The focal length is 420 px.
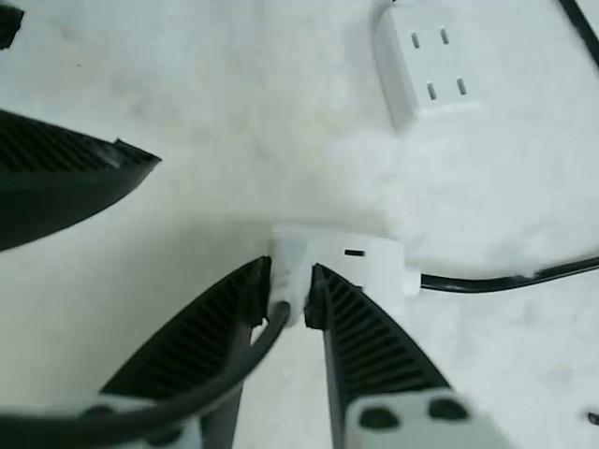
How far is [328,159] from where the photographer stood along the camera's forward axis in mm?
142

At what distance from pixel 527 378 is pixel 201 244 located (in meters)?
0.114

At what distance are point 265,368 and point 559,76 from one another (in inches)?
5.66

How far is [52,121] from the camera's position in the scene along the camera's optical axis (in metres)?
0.135

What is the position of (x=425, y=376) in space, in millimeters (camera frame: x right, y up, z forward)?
(26, -32, 86)

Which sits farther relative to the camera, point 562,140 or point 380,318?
point 562,140

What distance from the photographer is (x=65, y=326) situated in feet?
0.423

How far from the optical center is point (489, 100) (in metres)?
0.149

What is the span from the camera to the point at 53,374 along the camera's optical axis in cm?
12.8

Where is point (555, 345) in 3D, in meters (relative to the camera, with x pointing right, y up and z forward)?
(0.086, -0.042, 0.141)

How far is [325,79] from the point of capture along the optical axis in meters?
0.146

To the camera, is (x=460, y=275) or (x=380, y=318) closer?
(x=380, y=318)

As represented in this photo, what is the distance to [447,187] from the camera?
0.474 ft

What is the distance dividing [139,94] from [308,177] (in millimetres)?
61

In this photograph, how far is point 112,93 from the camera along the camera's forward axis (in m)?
0.138

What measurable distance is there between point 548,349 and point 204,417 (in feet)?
0.388

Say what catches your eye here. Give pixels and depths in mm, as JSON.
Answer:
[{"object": "white plug", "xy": [341, 260], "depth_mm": 138}]
